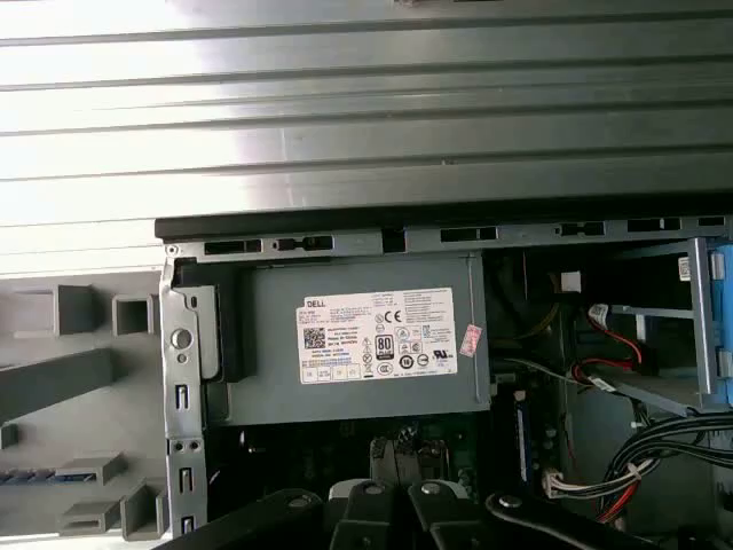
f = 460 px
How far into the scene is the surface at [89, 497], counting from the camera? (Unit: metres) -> about 0.365 metres
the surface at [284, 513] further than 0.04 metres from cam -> yes
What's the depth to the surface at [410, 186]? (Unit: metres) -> about 0.383 metres
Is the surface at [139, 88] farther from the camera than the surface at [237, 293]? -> yes
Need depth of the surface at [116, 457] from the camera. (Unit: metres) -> about 0.363 metres
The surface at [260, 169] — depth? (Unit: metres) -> about 0.382 metres
